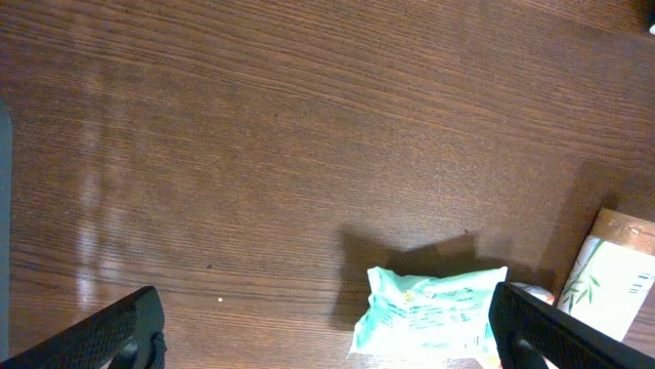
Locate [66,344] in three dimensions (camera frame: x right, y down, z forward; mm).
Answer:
(-49, 30, 62)

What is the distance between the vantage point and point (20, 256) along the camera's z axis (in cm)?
23.6

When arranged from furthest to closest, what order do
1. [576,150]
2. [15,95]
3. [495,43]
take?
1. [576,150]
2. [495,43]
3. [15,95]

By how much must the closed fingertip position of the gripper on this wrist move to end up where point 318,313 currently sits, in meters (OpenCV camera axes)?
(-0.007, 0.073, 0.183)

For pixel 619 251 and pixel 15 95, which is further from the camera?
pixel 619 251

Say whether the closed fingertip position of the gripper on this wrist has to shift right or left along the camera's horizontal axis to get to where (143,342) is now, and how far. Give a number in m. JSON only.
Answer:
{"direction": "left", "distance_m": 0.047}

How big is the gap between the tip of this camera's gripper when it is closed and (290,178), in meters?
0.167

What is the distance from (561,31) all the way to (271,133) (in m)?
0.249

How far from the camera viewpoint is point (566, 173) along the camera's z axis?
291mm

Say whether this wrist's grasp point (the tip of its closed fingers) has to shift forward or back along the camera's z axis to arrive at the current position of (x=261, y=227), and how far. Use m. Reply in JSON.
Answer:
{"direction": "forward", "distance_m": 0.163}

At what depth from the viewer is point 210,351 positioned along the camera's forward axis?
27.0 cm

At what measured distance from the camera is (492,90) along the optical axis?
26.8 cm

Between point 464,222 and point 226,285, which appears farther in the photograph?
point 464,222

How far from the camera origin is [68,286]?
244 mm

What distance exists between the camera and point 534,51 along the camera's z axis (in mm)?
267

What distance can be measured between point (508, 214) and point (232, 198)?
0.233 meters

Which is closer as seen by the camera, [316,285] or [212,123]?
[212,123]

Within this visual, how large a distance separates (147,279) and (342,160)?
17.5 cm

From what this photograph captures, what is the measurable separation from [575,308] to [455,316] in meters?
0.117

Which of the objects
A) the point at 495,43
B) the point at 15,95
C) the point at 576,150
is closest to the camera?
the point at 15,95

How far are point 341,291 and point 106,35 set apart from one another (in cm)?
25.4

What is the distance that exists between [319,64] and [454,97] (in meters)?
0.111

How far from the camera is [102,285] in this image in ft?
0.813

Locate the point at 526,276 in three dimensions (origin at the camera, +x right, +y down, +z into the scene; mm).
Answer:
(182, 84, 304)

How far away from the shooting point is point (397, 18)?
0.247 metres

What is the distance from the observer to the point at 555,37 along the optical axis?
0.268 m

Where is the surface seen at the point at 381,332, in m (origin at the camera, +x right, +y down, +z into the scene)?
(0.040, 0.112, 0.252)
